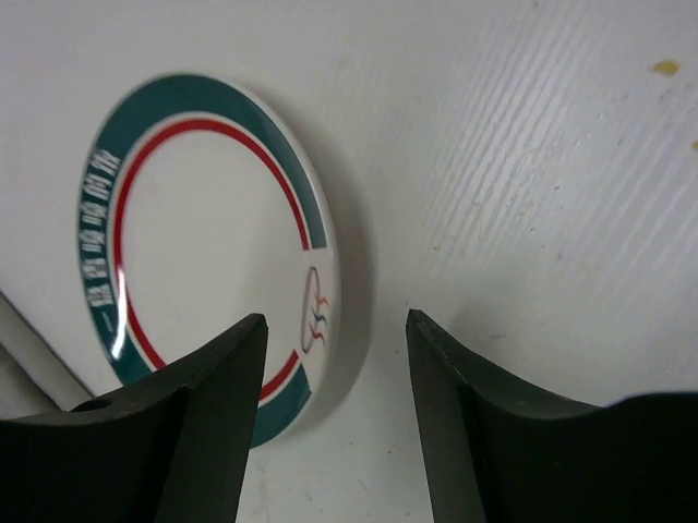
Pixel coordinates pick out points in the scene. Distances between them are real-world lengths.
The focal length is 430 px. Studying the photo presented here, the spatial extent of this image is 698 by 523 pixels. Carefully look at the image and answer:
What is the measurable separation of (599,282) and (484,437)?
10.7cm

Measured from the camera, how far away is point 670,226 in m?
0.134

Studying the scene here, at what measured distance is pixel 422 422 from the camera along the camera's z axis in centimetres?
12.0

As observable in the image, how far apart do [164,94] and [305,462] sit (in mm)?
205

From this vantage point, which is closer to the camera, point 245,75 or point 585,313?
point 585,313

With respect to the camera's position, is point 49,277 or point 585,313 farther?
point 49,277

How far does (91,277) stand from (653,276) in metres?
0.301

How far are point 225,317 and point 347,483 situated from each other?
0.355 ft

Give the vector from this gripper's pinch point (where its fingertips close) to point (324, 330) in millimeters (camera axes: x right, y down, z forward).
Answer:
(-6, 9, 36)

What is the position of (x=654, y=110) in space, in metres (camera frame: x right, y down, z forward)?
(0.094, -0.048, 0.132)

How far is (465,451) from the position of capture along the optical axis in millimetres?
75

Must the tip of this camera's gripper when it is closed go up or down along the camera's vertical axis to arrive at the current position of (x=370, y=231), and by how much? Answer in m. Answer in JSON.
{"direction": "up", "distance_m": 0.034}

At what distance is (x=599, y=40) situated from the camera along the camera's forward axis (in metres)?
0.138

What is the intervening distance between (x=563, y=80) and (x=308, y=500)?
22.6 centimetres

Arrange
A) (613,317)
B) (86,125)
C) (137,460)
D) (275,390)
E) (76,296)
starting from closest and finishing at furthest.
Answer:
(137,460) → (613,317) → (275,390) → (86,125) → (76,296)

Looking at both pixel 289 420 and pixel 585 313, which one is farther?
pixel 289 420

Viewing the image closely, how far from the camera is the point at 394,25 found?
0.173m

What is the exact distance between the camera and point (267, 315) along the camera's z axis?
0.222 meters

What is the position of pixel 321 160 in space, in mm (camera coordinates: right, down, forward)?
(-14, -48, 198)

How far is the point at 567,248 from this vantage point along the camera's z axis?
0.150 metres

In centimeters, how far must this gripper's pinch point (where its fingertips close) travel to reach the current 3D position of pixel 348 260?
5.2

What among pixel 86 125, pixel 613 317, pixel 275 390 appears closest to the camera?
pixel 613 317

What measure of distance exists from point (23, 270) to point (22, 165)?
0.089 m

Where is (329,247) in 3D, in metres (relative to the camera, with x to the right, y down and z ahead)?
(-0.009, -0.007, 0.178)

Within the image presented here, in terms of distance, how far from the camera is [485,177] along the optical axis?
0.529 feet

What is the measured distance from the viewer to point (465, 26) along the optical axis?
0.159 meters

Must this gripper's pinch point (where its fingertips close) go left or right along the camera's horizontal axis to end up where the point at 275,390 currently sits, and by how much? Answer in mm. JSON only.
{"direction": "left", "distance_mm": 32}
